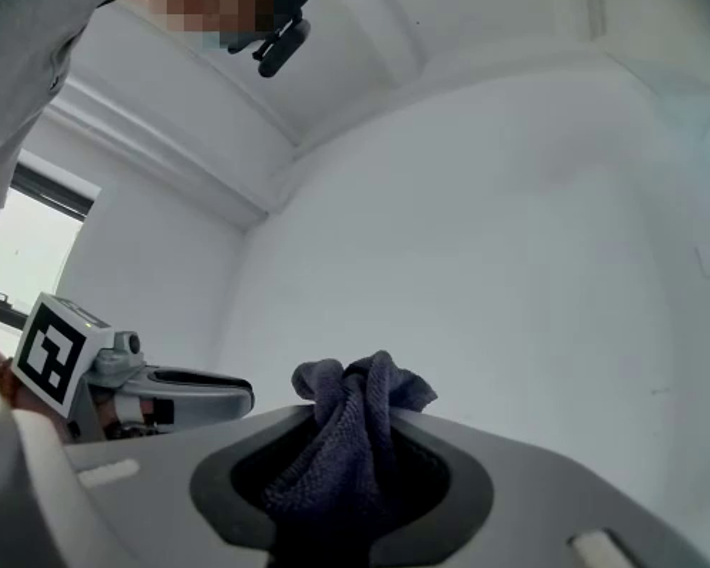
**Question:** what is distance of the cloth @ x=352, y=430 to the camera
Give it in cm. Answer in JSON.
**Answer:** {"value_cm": 7.5}

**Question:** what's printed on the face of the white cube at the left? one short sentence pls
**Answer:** It has a black and white square fiducial-style marker on it.

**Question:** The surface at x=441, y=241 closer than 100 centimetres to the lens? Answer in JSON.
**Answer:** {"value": true}

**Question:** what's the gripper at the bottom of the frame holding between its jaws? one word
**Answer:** Cloth

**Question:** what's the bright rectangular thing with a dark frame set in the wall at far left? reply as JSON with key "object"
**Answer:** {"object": "window"}

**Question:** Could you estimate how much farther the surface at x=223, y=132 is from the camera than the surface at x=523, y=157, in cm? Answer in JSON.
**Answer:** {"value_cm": 91.2}

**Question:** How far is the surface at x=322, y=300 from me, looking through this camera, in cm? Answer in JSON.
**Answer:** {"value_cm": 85.7}

